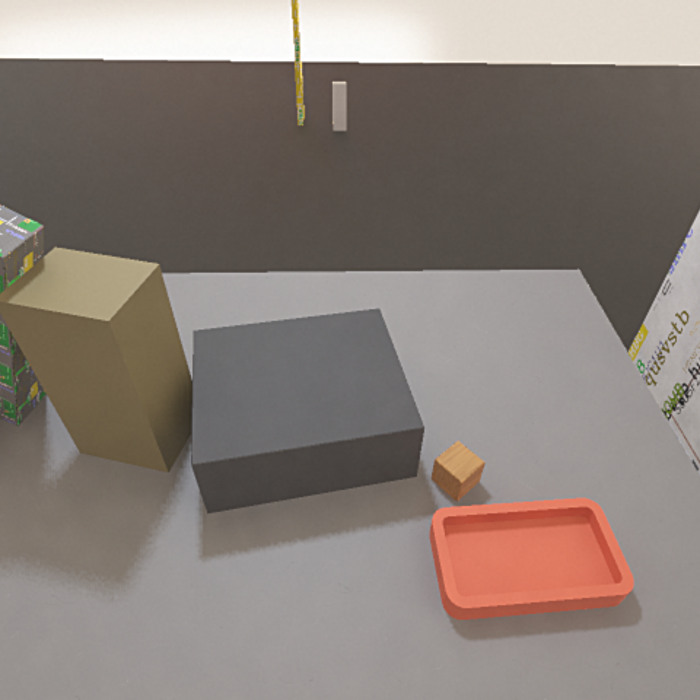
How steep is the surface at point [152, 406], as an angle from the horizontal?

roughly 90°

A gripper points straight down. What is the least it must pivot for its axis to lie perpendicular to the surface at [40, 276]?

roughly 0°

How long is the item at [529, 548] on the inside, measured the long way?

roughly 5 inches

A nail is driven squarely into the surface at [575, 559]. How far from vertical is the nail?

roughly 0°

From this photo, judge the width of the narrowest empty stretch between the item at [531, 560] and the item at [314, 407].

roughly 2 inches

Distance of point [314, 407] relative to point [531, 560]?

roughly 8 inches

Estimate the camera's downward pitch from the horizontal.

roughly 44°

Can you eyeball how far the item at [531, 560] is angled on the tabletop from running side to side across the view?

roughly 4°

